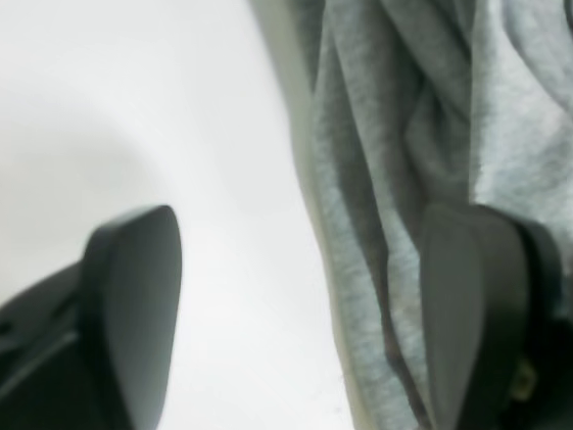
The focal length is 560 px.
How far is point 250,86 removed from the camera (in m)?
0.198

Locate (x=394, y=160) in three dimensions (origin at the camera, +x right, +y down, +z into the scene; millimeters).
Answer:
(37, -18, 190)

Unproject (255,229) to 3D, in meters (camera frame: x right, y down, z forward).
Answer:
(-0.010, 0.005, 0.189)

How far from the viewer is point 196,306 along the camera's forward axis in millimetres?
180

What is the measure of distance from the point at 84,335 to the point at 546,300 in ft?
0.221

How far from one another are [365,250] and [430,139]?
4.4 centimetres

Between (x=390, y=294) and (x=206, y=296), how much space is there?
6.2 cm

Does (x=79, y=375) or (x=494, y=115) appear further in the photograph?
(x=494, y=115)

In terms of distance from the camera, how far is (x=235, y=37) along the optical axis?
200 mm

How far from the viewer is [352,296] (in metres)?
0.188

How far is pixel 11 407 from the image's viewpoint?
6.9cm

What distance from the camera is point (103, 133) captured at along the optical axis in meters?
0.184

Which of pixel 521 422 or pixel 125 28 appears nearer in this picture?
pixel 521 422

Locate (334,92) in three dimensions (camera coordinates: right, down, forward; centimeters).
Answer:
(1.7, -4.2, 19.8)

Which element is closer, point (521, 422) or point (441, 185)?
point (521, 422)

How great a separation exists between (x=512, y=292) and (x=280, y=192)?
0.121 meters

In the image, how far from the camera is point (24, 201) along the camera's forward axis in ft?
0.572

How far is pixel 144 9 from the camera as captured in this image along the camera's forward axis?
19.5 centimetres

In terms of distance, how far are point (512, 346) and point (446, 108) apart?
0.415 ft

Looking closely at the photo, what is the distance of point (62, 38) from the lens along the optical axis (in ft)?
0.614

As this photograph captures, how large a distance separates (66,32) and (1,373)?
145 millimetres
